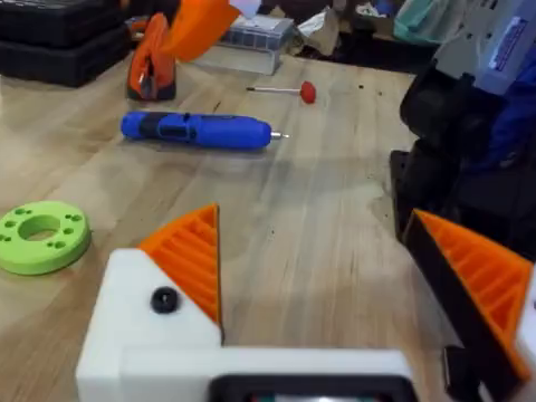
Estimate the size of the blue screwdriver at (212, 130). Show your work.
True size ~ 20.2 cm
Opposite edges: (122, 121), (271, 136)
Size in pixels = sqrt((271 - 122)**2 + (136 - 121)**2) = 150 px
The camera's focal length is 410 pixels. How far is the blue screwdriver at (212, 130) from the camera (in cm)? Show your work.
Distance from the camera = focal length * true size / size in pixels = 410 * 20.2 / 150 = 55.2 cm
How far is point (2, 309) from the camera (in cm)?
33.3
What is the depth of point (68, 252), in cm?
36.8
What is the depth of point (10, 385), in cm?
28.3
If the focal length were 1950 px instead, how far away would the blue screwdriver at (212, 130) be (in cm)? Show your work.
Distance from the camera = focal length * true size / size in pixels = 1950 * 20.2 / 150 = 262.6 cm
